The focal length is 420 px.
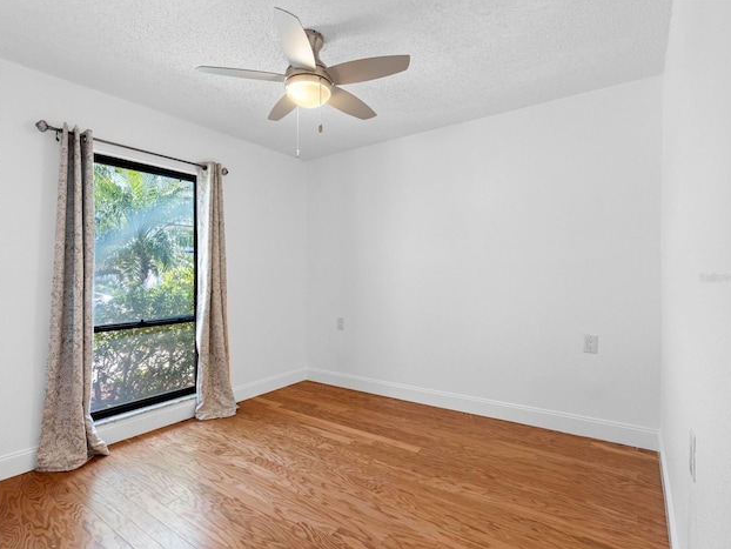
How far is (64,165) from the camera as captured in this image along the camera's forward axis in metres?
2.73

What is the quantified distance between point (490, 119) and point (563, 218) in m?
1.02

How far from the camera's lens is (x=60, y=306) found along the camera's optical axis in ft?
8.92

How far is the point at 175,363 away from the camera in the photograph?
3596 mm

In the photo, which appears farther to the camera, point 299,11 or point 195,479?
point 195,479

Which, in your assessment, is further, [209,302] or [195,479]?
[209,302]

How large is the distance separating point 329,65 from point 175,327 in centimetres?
244

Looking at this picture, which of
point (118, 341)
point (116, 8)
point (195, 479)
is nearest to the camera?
point (116, 8)

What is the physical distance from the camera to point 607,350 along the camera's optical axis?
2.97 metres

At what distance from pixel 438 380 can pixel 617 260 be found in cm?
173

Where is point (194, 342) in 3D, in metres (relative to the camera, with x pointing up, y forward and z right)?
(-0.60, 3.73, -1.51)

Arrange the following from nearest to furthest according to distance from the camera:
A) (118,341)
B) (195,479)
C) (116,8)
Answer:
(116,8) < (195,479) < (118,341)

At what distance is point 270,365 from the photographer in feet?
14.1

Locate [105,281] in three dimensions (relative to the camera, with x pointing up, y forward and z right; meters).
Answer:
(-0.05, 3.11, -1.92)

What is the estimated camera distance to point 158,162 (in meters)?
3.37

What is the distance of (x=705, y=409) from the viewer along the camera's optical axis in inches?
46.2

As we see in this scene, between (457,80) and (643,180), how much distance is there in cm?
143

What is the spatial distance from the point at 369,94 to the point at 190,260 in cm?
206

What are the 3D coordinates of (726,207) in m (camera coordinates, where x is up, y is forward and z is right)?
(0.16, 0.99, 0.85)

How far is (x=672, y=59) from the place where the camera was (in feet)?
7.13

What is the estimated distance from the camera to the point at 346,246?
442 cm

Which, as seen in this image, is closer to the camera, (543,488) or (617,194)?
(543,488)

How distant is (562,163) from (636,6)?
118cm
